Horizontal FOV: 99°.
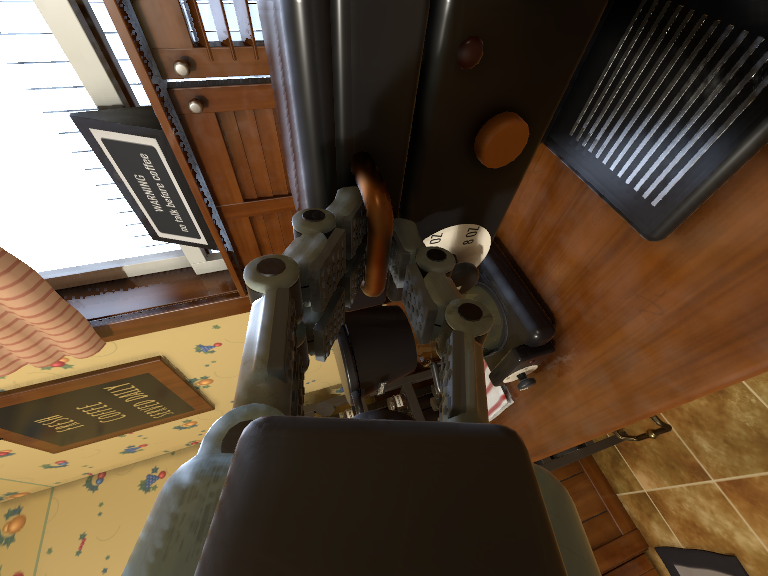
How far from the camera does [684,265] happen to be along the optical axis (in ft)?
0.934

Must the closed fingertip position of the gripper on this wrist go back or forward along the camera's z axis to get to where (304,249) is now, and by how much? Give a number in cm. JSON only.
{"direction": "back", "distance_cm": 4.3}

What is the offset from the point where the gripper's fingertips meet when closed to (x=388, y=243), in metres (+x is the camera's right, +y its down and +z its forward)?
(0.005, 0.002, -0.016)

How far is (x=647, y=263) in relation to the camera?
314 mm

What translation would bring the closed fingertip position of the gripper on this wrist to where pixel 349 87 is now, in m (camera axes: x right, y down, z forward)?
(-0.008, -0.048, -0.035)

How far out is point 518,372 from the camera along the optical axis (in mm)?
473

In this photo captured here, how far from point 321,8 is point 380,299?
6.12 inches

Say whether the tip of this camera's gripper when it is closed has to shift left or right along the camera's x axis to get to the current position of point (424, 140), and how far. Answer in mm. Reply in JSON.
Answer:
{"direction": "right", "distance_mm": 20}

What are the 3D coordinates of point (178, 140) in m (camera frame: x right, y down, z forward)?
(-0.288, -0.206, 0.463)

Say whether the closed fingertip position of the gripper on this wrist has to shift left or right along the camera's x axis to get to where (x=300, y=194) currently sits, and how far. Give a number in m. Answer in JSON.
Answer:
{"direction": "left", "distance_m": 0.041}

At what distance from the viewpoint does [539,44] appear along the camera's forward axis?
0.117 meters

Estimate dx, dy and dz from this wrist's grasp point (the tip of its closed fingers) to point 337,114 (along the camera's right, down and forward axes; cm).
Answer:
(-1.3, -4.2, -2.7)

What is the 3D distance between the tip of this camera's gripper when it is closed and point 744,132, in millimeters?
259

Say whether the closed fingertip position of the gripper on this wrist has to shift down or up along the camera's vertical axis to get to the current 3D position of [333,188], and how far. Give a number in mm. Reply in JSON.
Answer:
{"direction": "up", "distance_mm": 23}

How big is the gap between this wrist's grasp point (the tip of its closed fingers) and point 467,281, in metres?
0.072

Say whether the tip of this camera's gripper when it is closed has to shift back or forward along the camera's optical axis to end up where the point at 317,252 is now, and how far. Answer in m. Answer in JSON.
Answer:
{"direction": "back", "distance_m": 0.045}

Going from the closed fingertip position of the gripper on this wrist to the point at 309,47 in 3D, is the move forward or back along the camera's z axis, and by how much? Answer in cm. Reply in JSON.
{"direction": "back", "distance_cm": 4.6}

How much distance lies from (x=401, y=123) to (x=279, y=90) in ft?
0.261

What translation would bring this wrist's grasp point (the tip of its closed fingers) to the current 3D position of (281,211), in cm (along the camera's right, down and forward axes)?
(-19.7, -13.0, 50.2)

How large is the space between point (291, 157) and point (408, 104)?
3.47 inches
